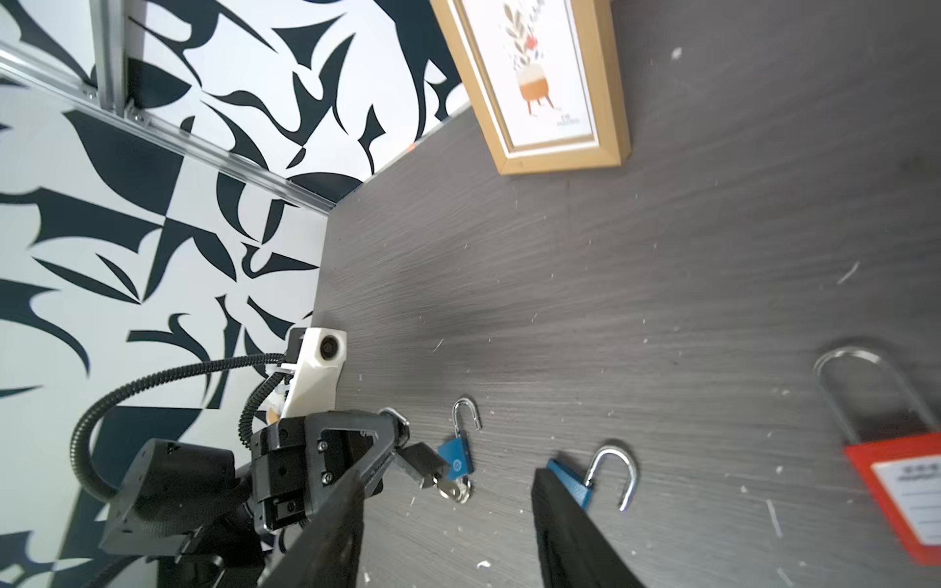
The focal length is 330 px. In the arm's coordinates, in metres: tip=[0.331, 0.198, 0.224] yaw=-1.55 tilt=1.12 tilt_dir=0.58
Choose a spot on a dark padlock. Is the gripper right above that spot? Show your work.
Dark padlock: at (422, 464)
Where the gripper would land: (672, 462)
Gap right in the image ≈ -0.112 m
Gap up in the image ≈ -0.001 m
Image right, in the arm's axes = (cos(yaw), sin(yaw)) = (cos(-1.55), sin(-1.55)) = (0.021, -1.000)
Image up, in the arm's axes = (-sin(yaw), cos(yaw)) = (1.000, 0.021)
Move = gap right · image right + gap up · image up = -0.112 · (0.021, -1.000) + (-0.001) · (1.000, 0.021) = (-0.003, 0.112) m
Target = tip + move = (0.331, 0.198) + (-0.003, 0.112) = (0.328, 0.310) m
Distance to move = √((-0.003)² + 0.112²) = 0.112 m
Lined up (within 0.02 m)? 0.112 ≥ 0.02, so no
